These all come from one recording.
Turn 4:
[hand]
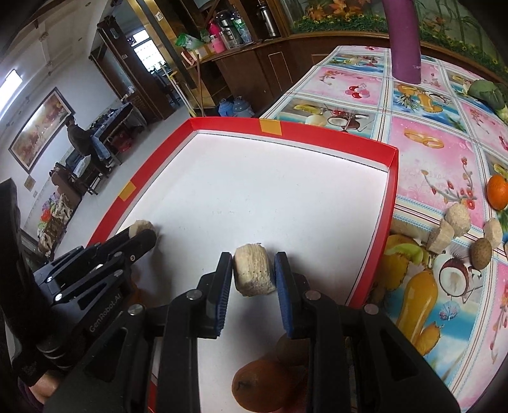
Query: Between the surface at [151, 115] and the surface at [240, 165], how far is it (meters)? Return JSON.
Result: {"result_m": 3.977}
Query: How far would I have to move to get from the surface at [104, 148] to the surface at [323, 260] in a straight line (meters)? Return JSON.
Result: {"result_m": 3.523}
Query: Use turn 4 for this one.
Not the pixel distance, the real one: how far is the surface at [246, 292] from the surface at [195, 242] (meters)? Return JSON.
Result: {"result_m": 0.072}
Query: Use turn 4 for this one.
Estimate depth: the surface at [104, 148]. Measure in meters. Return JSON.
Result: {"result_m": 2.418}
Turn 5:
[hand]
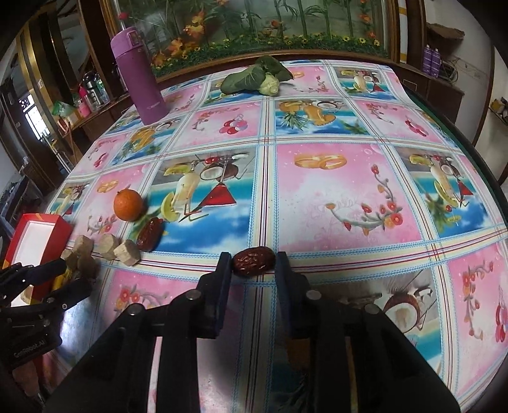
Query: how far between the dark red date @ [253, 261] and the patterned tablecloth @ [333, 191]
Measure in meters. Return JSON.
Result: {"result_m": 0.093}
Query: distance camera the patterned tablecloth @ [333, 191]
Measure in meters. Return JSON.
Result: {"result_m": 0.158}
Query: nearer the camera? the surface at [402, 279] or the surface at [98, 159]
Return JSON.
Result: {"result": "surface at [402, 279]"}
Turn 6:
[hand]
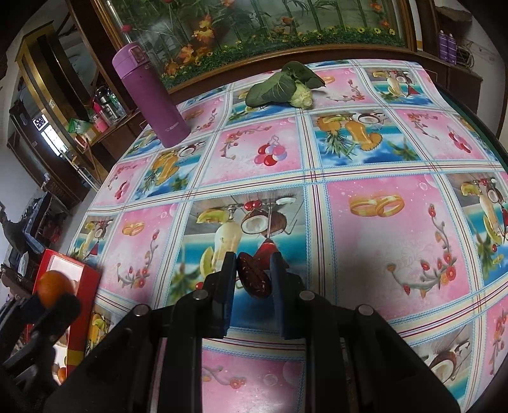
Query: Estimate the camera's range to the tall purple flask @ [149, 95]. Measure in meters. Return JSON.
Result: {"result_m": 0.265}
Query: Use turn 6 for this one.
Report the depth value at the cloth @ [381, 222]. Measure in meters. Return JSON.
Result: {"result_m": 0.134}
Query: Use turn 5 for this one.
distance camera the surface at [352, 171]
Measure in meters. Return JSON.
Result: {"result_m": 0.168}
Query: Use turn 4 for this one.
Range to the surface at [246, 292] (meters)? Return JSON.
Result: {"result_m": 0.108}
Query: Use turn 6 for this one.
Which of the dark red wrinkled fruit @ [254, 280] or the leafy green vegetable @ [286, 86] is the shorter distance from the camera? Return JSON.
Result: {"result": "dark red wrinkled fruit"}
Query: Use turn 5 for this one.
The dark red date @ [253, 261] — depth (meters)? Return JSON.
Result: {"result_m": 0.120}
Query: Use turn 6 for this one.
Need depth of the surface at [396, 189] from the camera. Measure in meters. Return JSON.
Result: {"result_m": 0.145}
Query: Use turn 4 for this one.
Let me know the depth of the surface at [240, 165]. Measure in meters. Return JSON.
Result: {"result_m": 0.197}
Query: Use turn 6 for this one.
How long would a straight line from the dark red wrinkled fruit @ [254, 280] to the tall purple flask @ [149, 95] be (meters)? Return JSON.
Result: {"result_m": 0.336}
